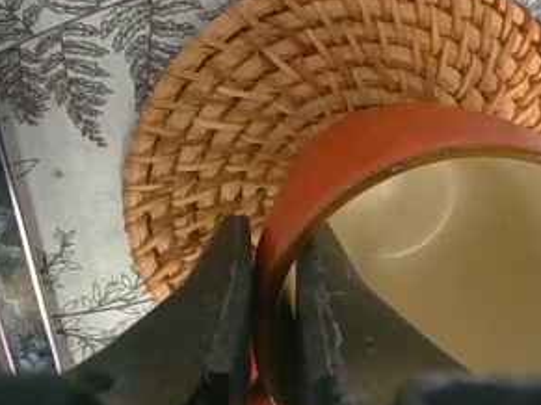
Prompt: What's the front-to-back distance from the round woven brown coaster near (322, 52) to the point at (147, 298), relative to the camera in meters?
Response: 0.026 m

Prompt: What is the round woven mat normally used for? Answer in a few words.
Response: Protecting the table from dishes

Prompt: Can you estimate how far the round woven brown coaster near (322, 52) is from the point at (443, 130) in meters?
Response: 0.047 m

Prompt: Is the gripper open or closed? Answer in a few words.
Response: Closed, or nearly closed

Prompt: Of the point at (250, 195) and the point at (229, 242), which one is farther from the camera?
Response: The point at (250, 195)

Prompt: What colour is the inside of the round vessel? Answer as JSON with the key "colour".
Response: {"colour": "cream"}

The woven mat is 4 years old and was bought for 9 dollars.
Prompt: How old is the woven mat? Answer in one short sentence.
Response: The woven mat is 4 years old.

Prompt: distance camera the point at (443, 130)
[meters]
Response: 0.126 m

